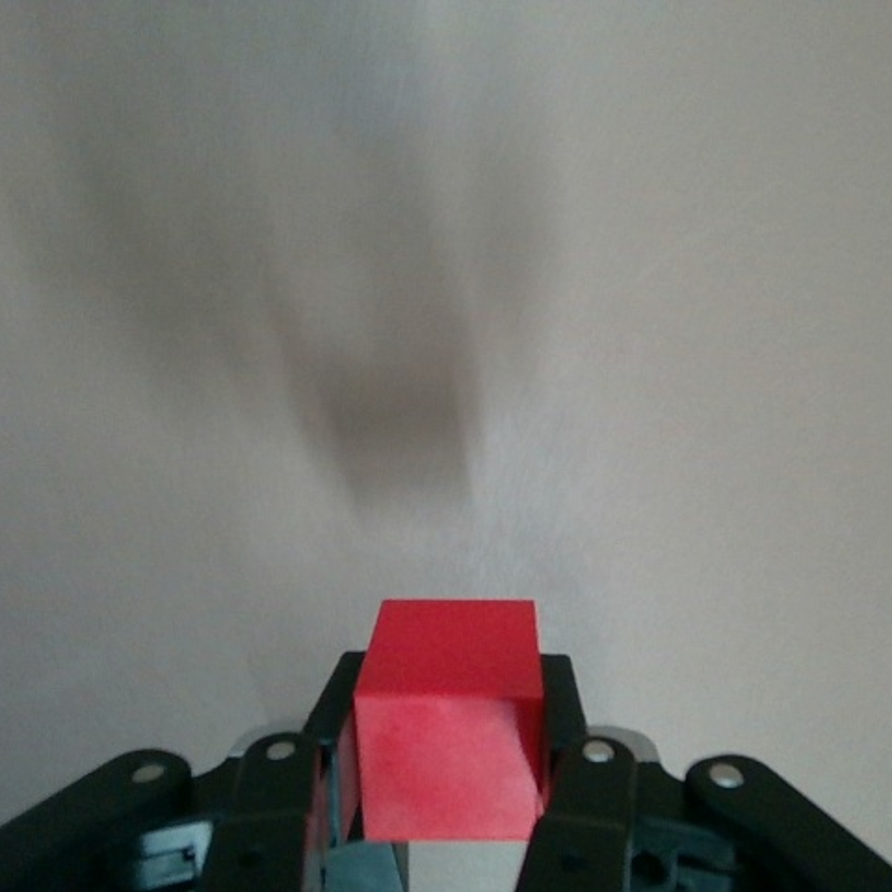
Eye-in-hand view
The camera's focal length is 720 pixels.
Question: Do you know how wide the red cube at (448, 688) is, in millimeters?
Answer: 34

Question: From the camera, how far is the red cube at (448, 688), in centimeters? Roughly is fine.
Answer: 14

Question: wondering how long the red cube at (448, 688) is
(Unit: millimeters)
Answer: 49

